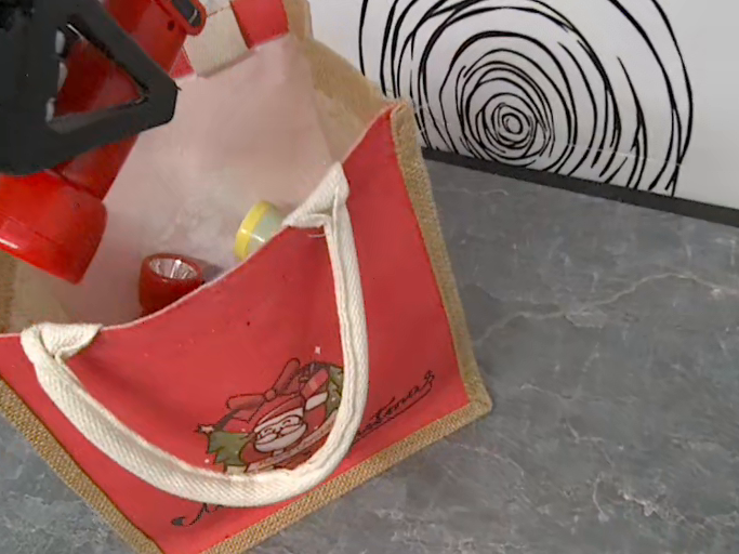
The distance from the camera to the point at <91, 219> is 11.0 in.
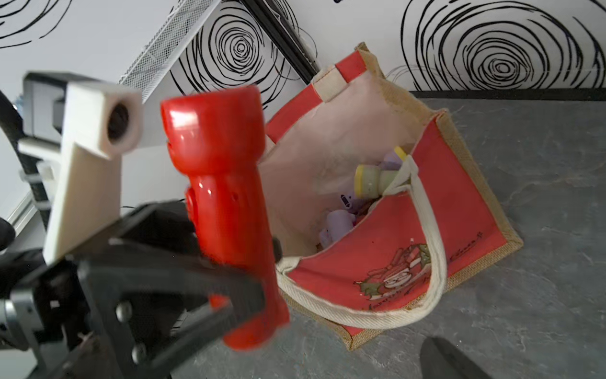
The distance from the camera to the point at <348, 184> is 21.1 in.
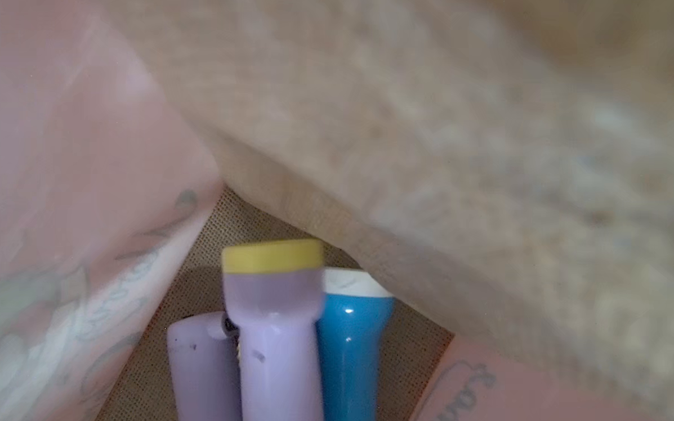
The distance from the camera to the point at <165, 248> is 7.3 in.
